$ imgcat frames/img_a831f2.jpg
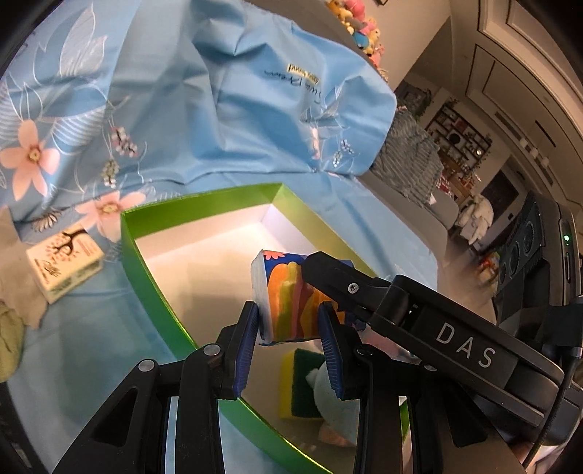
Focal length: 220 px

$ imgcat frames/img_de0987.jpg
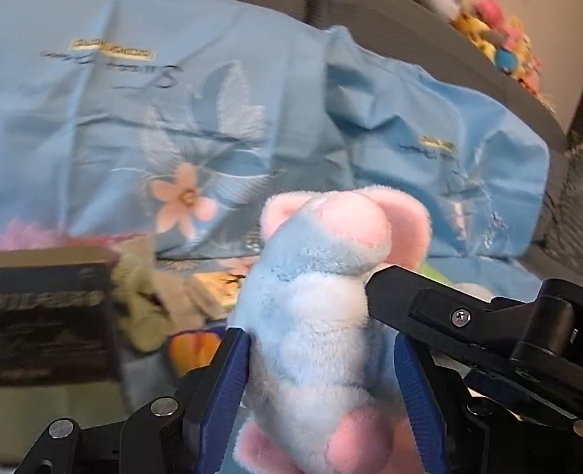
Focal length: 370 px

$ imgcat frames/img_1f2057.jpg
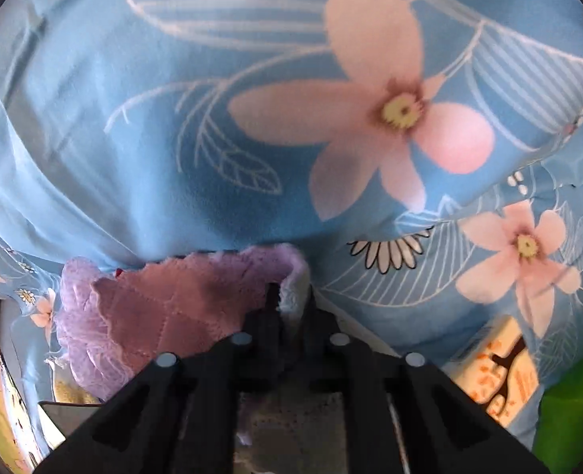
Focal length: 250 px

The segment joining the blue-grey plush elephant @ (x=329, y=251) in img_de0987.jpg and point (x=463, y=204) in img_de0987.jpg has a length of 26.1 inches.
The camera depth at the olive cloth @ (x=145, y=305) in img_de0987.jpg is 11.0 inches.
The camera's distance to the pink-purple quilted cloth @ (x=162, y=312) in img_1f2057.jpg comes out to 4.3 inches.
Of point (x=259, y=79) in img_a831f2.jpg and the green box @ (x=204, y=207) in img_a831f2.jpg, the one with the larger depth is point (x=259, y=79) in img_a831f2.jpg.
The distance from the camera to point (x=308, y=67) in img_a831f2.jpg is 12.4 inches.
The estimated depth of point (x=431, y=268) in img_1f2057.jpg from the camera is 4.9 inches.
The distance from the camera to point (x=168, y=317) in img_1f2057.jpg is 4.2 inches.
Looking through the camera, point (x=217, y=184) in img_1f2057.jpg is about 3.9 inches away.
